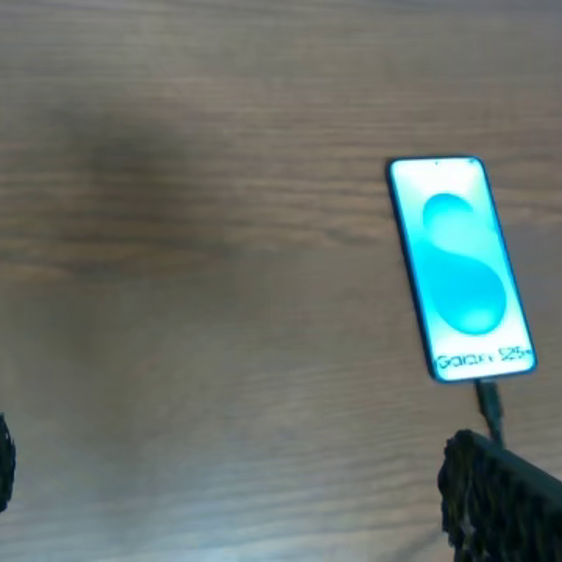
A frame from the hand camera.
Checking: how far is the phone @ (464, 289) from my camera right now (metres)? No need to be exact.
Roughly 0.34 m.
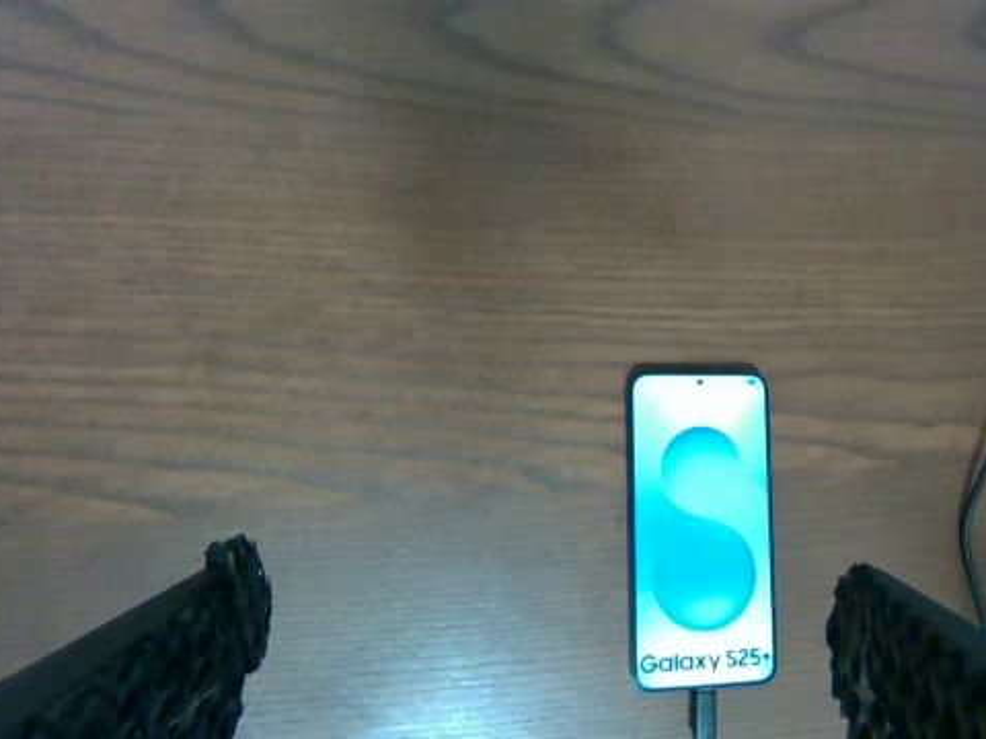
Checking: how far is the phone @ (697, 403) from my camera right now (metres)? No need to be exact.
Roughly 0.34 m.
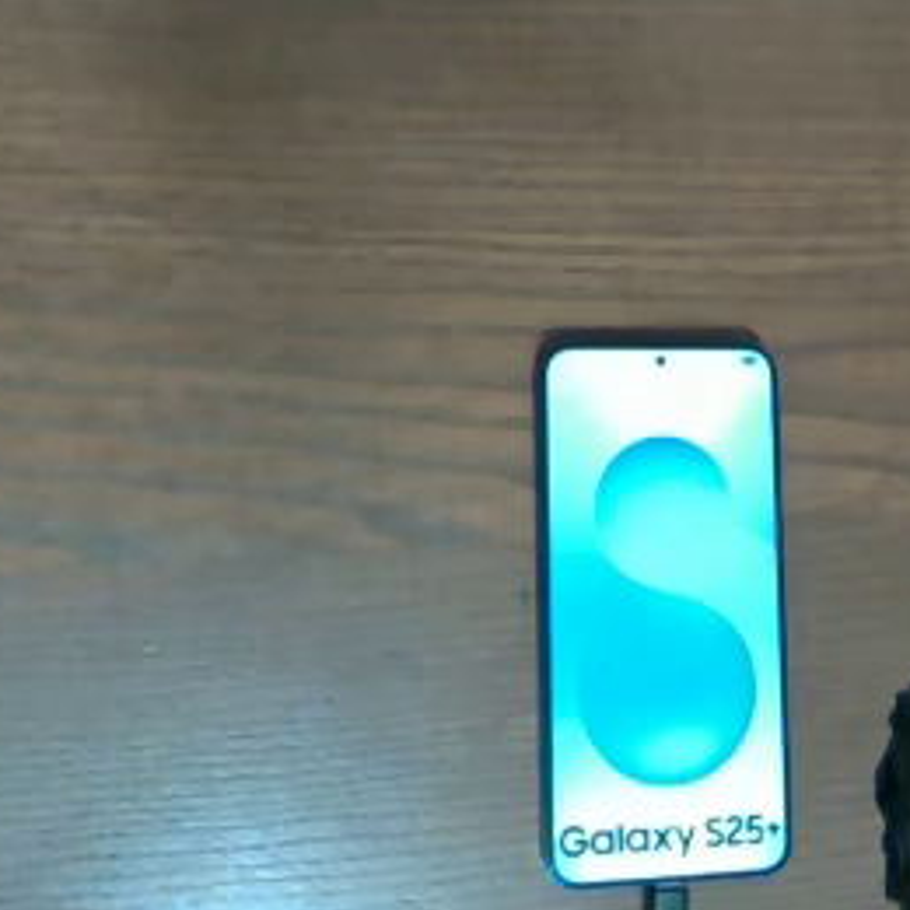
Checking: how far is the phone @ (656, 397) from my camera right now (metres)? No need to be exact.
Roughly 0.34 m.
